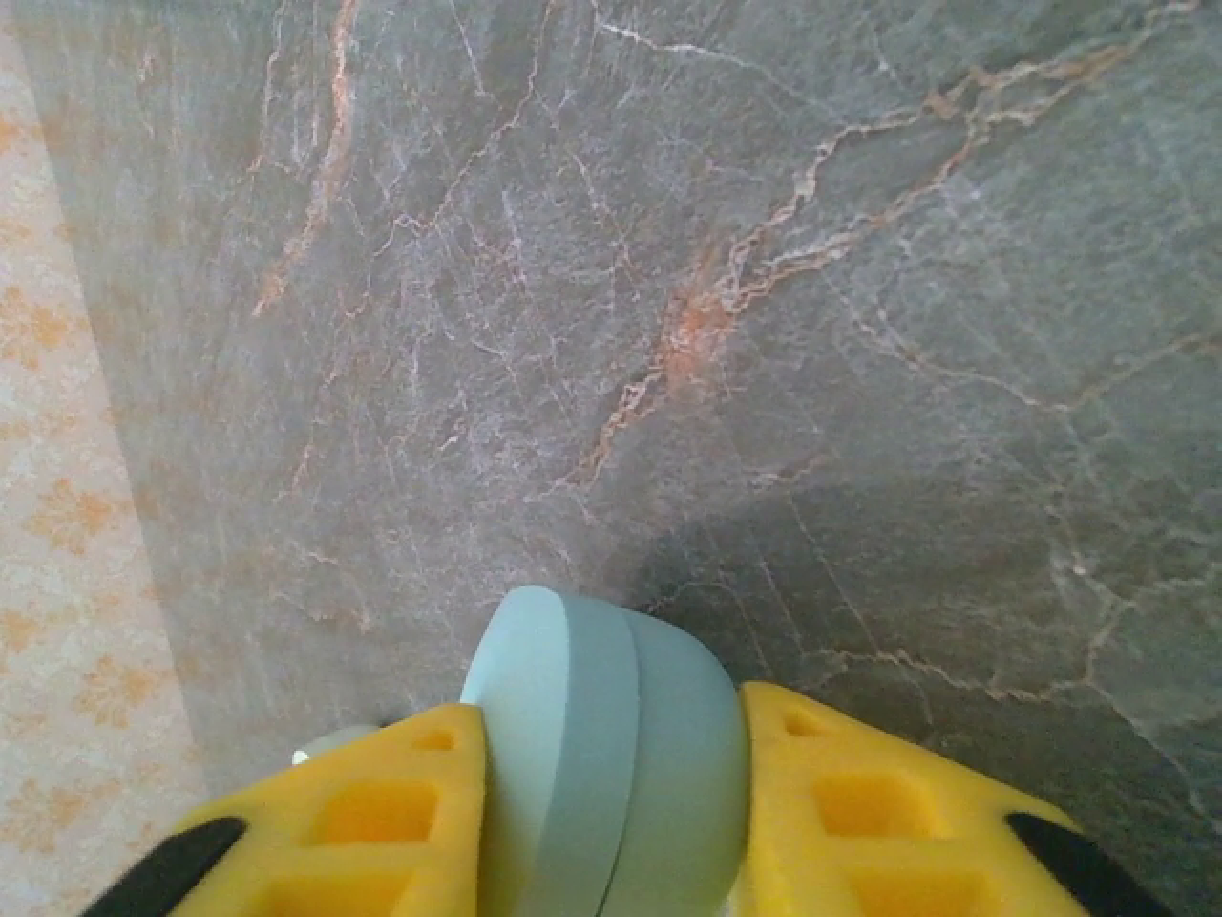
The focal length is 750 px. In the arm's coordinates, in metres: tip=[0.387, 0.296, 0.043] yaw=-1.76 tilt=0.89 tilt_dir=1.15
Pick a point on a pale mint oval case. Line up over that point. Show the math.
Pale mint oval case: pixel (613, 715)
Going straight down, the gripper lands at: (736, 672)
Offset right in the image ≈ 0.012 m, ignoring height (the point only appears left of the landing spot because of the viewpoint)
Offset up in the image ≈ 0.015 m, ignoring height (the point only appears below the landing spot because of the viewpoint)
Image right, in the arm's axes = (cos(yaw), sin(yaw)) = (cos(-1.76), sin(-1.76)) = (-0.188, -0.982)
Image up, in the arm's axes = (-sin(yaw), cos(yaw)) = (0.982, -0.188)
Move = offset right × image right + offset up × image up = 0.012 × (-0.188, -0.982) + 0.015 × (0.982, -0.188) = (0.012, -0.015) m
New position = tip + move = (0.387, 0.296) + (0.012, -0.015) = (0.399, 0.281) m
Length of the move = √(0.012² + (-0.015)²) = 0.019 m
Already lined up (within 0.02 m)? 0.019 < 0.02, so yes
